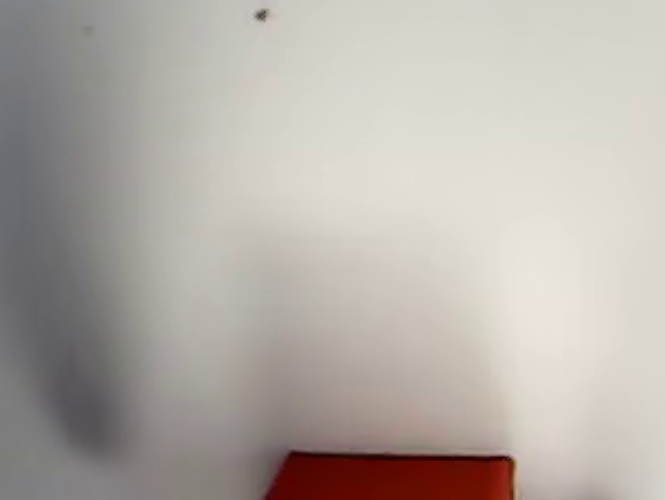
[request] How far is pixel (55,402) from pixel (461,84)?
A. 0.05 m
B. 0.09 m
C. 0.02 m
D. 0.03 m
[reply] A
[request] the depth at pixel (64,82)?
A. 0.07 m
B. 0.11 m
C. 0.17 m
[reply] B
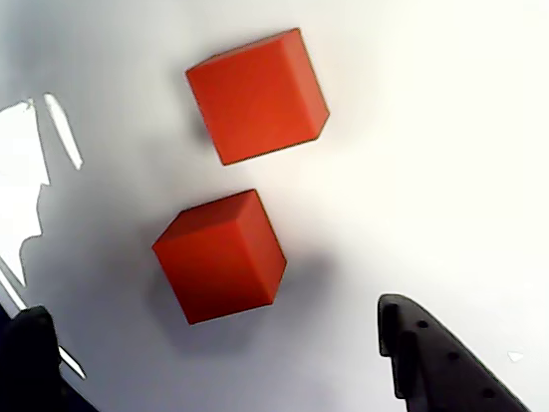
[request] How far is pixel (373,139) from pixel (380,8)?
A. 0.06 m
B. 0.03 m
[reply] B
[request] the depth at pixel (314,271)?
A. 0.14 m
B. 0.08 m
[reply] A
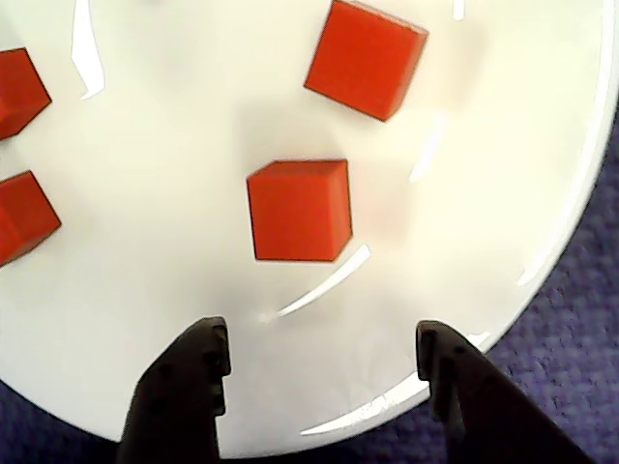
[request] How far is pixel (528,96) from pixel (461,65)? Roughly is fine.
[reply] 0.02 m
[request] the depth at pixel (575,98)?
A. 0.13 m
B. 0.23 m
C. 0.40 m
[reply] A
